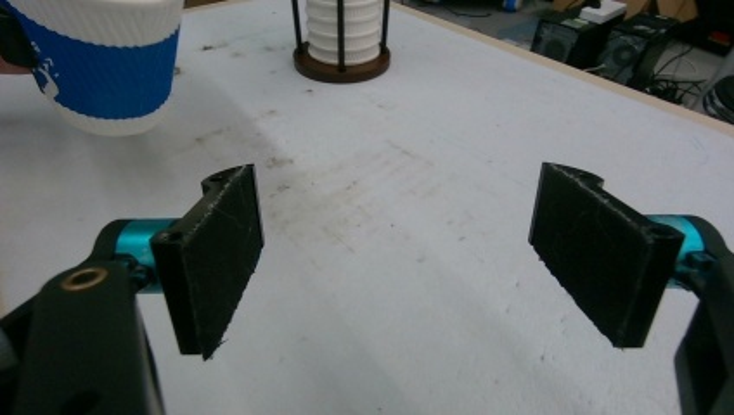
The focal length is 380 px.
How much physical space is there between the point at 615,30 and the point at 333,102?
153.4cm

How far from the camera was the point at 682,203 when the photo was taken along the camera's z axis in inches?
10.40

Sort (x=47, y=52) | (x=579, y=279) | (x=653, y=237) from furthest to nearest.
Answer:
(x=47, y=52), (x=579, y=279), (x=653, y=237)

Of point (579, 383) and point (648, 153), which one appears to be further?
point (648, 153)

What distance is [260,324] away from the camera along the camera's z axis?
0.632 ft

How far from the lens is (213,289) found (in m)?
0.080

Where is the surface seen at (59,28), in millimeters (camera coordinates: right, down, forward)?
(-125, -73, 152)

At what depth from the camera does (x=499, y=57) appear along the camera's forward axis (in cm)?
43.9

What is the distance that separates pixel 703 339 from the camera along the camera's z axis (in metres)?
0.064

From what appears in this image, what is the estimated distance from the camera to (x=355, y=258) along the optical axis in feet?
0.734

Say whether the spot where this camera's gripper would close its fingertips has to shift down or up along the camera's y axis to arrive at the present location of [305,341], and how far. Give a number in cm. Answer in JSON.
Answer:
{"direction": "down", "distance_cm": 6.0}

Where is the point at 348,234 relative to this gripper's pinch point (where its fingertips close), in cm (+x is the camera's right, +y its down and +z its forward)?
(-2.0, 1.1, 12.5)

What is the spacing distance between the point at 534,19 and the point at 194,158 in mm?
2953

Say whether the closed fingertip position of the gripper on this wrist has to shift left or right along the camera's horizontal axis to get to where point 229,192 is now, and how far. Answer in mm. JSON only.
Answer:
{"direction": "left", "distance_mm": 42}

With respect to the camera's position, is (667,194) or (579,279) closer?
(579,279)

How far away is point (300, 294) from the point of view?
206 mm

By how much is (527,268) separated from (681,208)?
0.136 m

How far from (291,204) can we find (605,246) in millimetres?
203

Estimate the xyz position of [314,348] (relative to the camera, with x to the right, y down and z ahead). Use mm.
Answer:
(-26, 69, 184)

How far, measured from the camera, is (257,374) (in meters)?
0.175

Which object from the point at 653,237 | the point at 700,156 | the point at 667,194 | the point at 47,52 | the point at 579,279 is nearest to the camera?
the point at 653,237

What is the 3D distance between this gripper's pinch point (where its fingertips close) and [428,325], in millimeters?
101

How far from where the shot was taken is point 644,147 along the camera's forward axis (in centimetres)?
31.3

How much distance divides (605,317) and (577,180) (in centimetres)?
3.2

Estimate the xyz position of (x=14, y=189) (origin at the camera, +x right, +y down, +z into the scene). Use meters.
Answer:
(-0.247, -0.012, 0.262)

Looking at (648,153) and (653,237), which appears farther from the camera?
(648,153)
